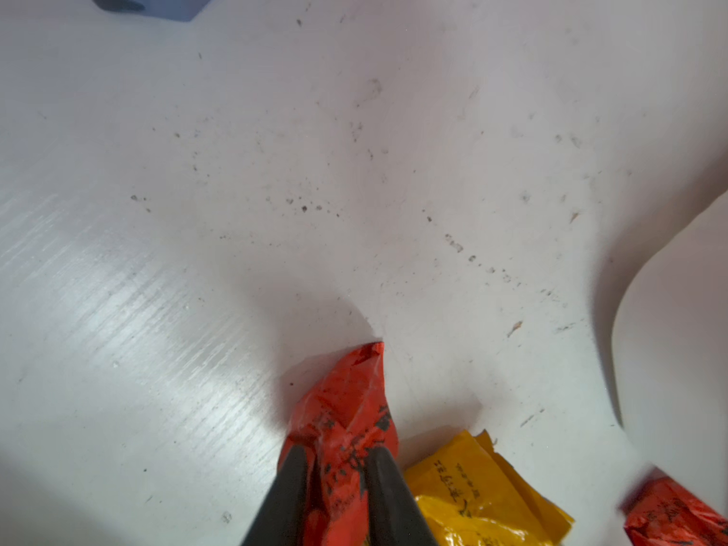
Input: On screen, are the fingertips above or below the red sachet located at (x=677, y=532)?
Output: Above.
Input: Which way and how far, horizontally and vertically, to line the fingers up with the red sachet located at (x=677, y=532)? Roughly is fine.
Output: Right: 22 cm, then down: 14 cm.
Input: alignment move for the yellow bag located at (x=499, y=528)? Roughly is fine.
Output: Right: 7 cm, then down: 5 cm.
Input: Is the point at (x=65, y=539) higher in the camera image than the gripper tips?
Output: No.
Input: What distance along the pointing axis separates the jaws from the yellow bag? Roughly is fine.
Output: About 1 cm.
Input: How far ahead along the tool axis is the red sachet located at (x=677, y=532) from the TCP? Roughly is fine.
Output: About 5 cm.
